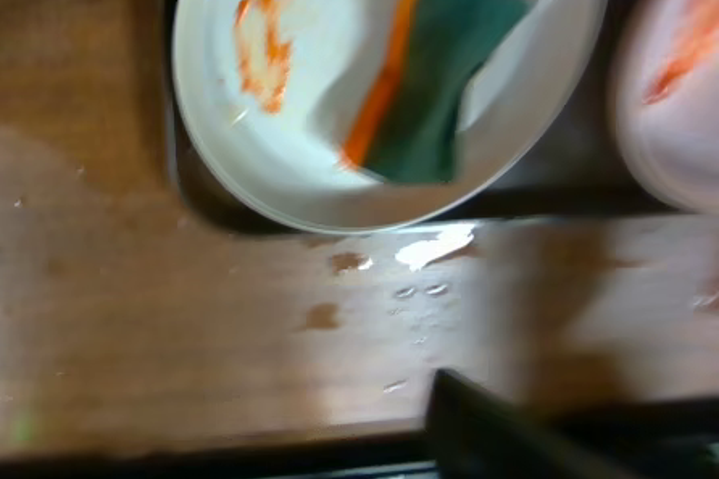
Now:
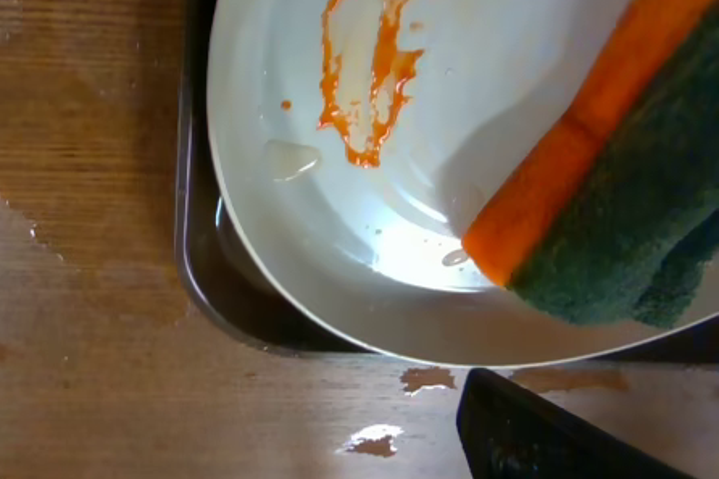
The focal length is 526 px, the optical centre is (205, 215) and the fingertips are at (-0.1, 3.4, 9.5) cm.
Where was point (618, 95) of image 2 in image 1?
[398, 55]
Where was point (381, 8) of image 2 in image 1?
[264, 22]
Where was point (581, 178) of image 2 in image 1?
[388, 102]
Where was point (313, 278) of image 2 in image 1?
[256, 185]
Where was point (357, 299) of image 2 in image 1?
[285, 196]
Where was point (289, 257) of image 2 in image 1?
[239, 174]
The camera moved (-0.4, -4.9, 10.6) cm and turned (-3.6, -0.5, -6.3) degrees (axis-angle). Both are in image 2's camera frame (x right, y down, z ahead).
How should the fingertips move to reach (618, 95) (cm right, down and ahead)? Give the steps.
Same point in image 1: (398, 55)
Lens distortion: small
Without the rotation = (398, 55) rotated by (3.6, 0.5, 6.3) degrees = (426, 41)
Parallax in x = 426 − 618 = -192 px
Pixels from centre = 426 − 205 = 221 px
Depth = (focal length × move right − pixels from centre × move ahead) ÷ parallax = (526 × (-0.4) − 221 × 10.6) ÷ (-192) = (-210.4 − 2342.6) ÷ (-192) = -2553 ÷ (-192) = 13.3 cm
Right of the camera ≈ 10.6 cm
Down from the camera ≈ -3.1 cm
From the fingertips = (right, down, depth) − fingertips = (10.6, -3.1, 13.3) − (-0.1, 3.4, 9.5) = (10.7, -6.5, 3.8) cm
Between the fingers? no
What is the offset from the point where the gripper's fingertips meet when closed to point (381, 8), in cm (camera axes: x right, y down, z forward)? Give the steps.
Same point in image 1: (264, 22)
Lens distortion: small
Without the rotation = (264, 22) rotated by (3.6, 0.5, 6.3) degrees = (293, -8)
Parallax in x = 293 − 381 = -88 px
Pixels from centre = 293 − 205 = 88 px
Depth = (focal length × move right − pixels from centre × move ahead) ÷ parallax = (526 × (-0.4) − 88 × 10.6) ÷ (-88) = (-210.4 − 932.8) ÷ (-88) = -1143.2 ÷ (-88) = 13.0 cm
Right of the camera = (x − centre x) × depth ÷ focal length = (381 − 205) × 13.0 ÷ 526 = 4.3 cm
Down from the camera = (y − centre y) × depth ÷ focal length = (8 − 215) × 13.0 ÷ 526 = -5.1 cm
From the fingertips = (right, down, depth) − fingertips = (4.3, -5.1, 13.0) − (-0.1, 3.4, 9.5) = (4.4, -8.5, 3.5) cm
Between the fingers? no
